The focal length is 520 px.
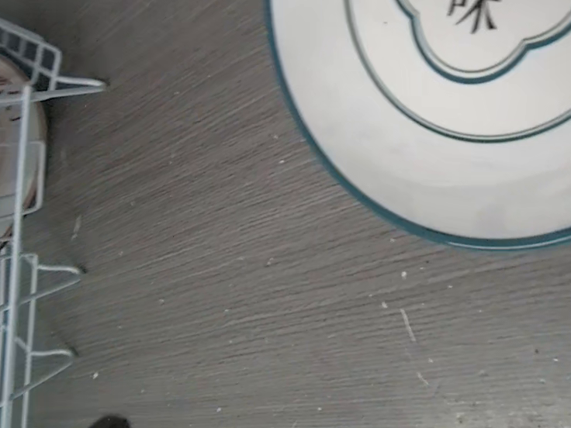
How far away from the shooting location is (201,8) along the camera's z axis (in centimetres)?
34.1

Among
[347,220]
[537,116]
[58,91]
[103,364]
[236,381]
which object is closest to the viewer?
[537,116]

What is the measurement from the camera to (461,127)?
0.208 meters

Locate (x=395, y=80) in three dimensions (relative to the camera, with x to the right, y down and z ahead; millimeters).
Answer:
(50, -57, 228)

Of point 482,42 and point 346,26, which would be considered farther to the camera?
point 346,26

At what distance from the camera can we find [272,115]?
31.5 centimetres

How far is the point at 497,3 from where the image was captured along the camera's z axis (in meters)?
0.192

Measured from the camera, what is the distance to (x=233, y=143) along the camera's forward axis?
0.341m

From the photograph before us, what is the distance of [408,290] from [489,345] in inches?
1.90

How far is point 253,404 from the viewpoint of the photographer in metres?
0.370

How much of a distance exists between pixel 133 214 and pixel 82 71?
11.4 centimetres

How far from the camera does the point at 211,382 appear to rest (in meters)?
0.395

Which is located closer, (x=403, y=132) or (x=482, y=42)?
(x=482, y=42)

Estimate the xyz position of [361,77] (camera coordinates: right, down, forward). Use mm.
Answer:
(36, -59, 235)

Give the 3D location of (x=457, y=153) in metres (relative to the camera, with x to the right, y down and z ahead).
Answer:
(0.072, -0.023, 0.208)

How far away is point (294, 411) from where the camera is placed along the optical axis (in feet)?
1.129

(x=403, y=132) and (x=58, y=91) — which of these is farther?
(x=58, y=91)

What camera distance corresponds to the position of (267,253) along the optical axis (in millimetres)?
339

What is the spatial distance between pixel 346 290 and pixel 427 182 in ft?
0.349

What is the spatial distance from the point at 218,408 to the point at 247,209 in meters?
0.137

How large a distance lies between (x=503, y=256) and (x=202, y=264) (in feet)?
0.702

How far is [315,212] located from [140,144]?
6.39 inches

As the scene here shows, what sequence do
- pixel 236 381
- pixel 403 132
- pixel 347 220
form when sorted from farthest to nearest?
pixel 236 381 → pixel 347 220 → pixel 403 132
